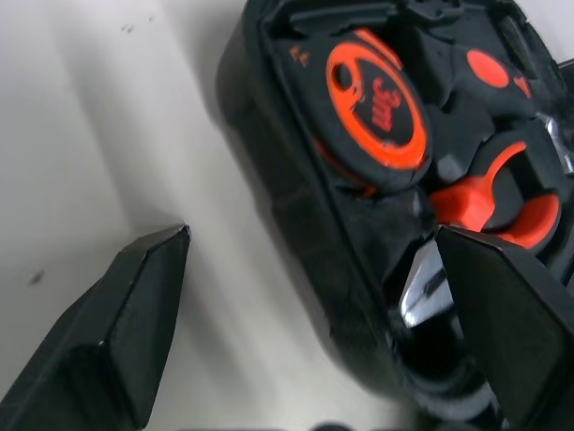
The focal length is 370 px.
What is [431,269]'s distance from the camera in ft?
0.362

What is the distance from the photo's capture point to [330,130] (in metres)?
0.101

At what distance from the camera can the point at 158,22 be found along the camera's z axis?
11.2 centimetres

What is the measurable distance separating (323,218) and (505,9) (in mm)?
187

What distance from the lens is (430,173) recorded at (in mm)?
130

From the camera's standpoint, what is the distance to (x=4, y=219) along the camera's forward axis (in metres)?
0.078

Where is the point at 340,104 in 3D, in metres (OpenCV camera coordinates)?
(0.015, -0.032, 0.106)

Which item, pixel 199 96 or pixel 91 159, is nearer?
pixel 91 159

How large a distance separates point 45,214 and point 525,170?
7.00 inches

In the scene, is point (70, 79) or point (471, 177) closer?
point (70, 79)

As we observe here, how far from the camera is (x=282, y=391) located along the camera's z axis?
102 millimetres

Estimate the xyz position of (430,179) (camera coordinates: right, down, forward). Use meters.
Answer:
(0.050, -0.013, 0.131)

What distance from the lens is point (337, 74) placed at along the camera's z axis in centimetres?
10.8

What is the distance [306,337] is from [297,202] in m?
0.041

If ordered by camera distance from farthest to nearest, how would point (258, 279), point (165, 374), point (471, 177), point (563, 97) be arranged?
point (563, 97), point (471, 177), point (258, 279), point (165, 374)

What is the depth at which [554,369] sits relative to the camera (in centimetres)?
6.1

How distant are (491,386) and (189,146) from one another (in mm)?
95

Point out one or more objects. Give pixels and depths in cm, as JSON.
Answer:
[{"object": "round tape measure", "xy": [374, 107], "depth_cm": 11.4}]
